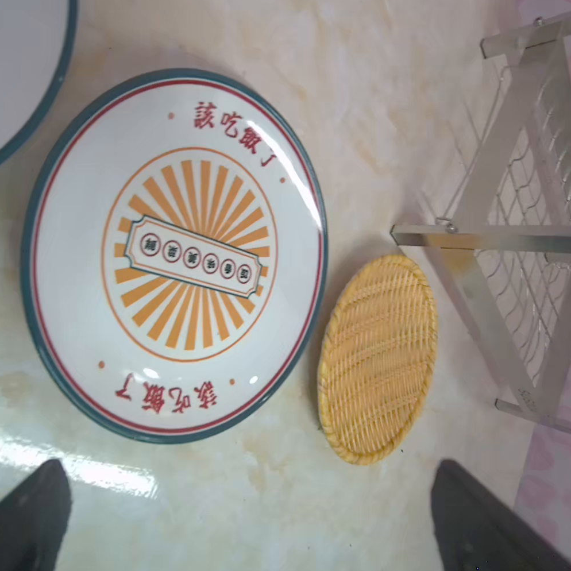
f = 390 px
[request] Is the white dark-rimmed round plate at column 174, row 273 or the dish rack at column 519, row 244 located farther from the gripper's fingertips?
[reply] dish rack
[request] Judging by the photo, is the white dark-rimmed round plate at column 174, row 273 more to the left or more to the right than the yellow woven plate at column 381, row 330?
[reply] left
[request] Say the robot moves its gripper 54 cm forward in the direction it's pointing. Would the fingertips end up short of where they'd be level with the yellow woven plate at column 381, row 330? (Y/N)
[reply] N
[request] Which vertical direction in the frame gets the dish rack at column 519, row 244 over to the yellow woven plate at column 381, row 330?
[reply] down
